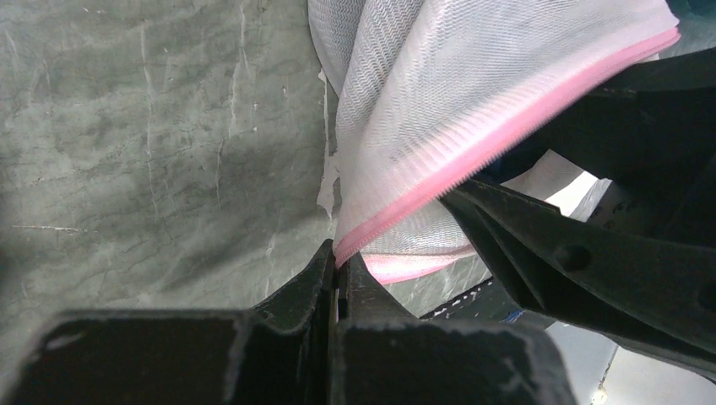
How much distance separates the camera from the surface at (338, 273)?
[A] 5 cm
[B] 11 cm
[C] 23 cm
B
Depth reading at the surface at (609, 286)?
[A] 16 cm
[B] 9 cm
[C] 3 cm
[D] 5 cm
B
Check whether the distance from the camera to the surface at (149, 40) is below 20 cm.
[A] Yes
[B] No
A
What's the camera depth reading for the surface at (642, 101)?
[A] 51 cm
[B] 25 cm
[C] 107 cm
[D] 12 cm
D
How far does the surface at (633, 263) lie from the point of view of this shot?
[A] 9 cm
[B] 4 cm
A
